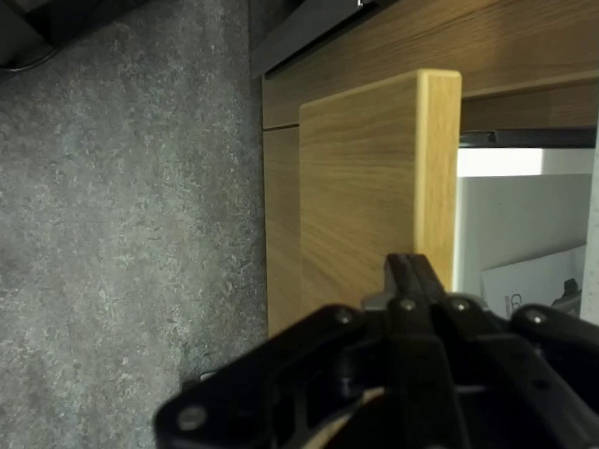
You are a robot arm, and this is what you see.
Can you see whether the printed white sheet seen at 521,281 or the spot at pixel 229,110 is farther from the camera?
A. the printed white sheet seen at 521,281
B. the spot at pixel 229,110

B

What distance is the spot at pixel 11,244 from the camera at?
A. 90.9 centimetres
B. 53.6 centimetres
C. 260.9 centimetres
D. 154.0 centimetres

A

I need to know if the spot at pixel 395,121 is closer than 9.2 centimetres to the camera.
A. No
B. Yes

A

From where this photo was taken, how far away is the spot at pixel 29,138?
A. 54.0 centimetres
B. 146.9 centimetres
C. 89.1 centimetres

C

